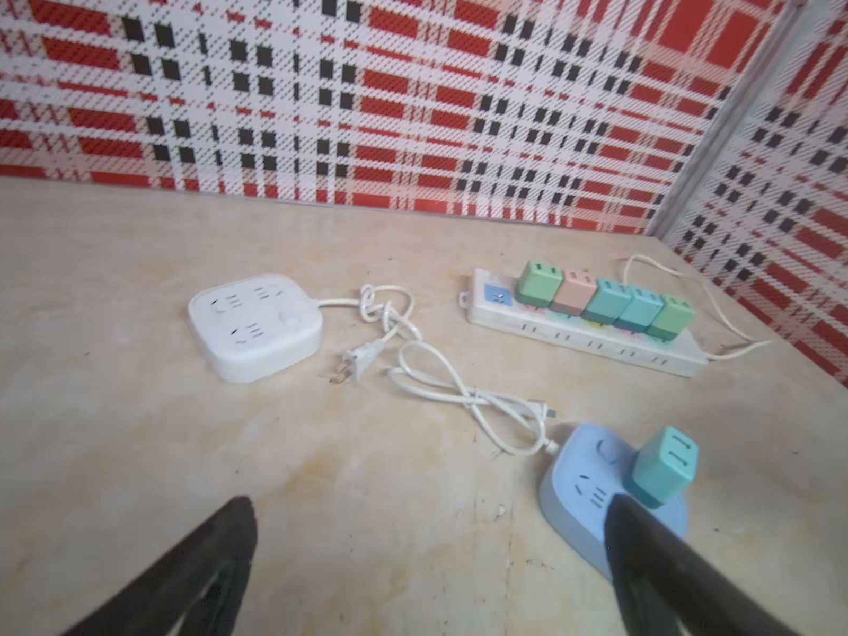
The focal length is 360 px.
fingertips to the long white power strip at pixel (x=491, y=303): 341 millimeters
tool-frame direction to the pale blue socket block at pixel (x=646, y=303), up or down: Down
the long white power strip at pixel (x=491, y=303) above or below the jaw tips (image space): Above
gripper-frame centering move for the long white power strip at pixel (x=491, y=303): Right: 76 millimeters and down: 92 millimeters
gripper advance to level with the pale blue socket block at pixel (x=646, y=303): 317 millimeters
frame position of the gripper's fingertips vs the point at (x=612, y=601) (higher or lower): Higher
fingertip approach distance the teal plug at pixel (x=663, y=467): 117 millimeters
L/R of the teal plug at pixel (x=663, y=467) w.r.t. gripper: Right
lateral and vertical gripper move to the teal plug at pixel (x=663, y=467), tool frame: Right: 167 millimeters and down: 116 millimeters
